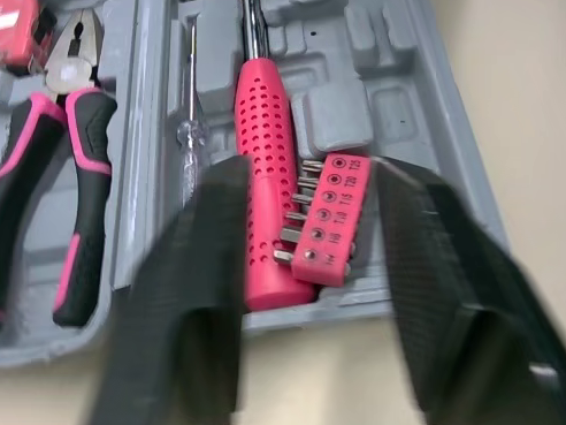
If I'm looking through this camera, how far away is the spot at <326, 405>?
Around 142 millimeters

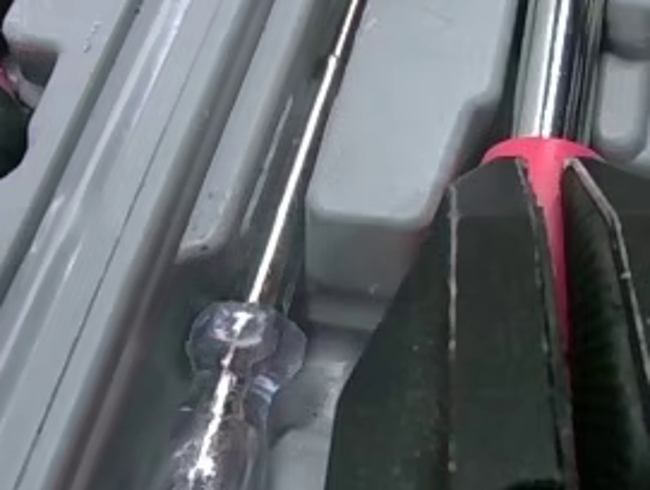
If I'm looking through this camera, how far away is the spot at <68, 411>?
Around 102 millimeters

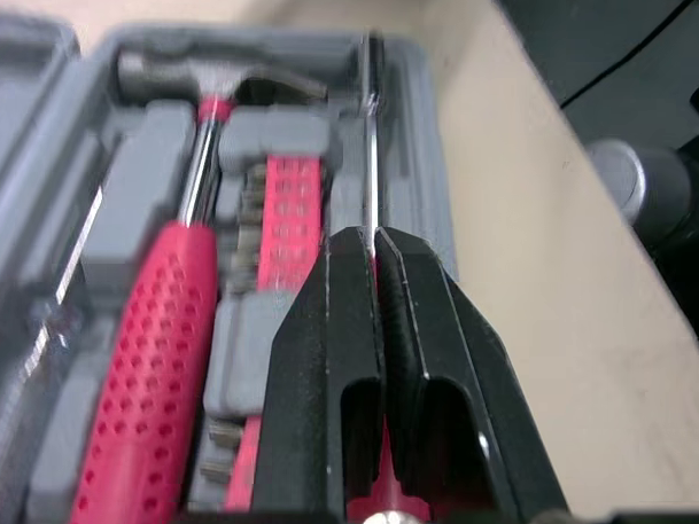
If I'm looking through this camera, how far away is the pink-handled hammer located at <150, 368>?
Around 99 millimeters

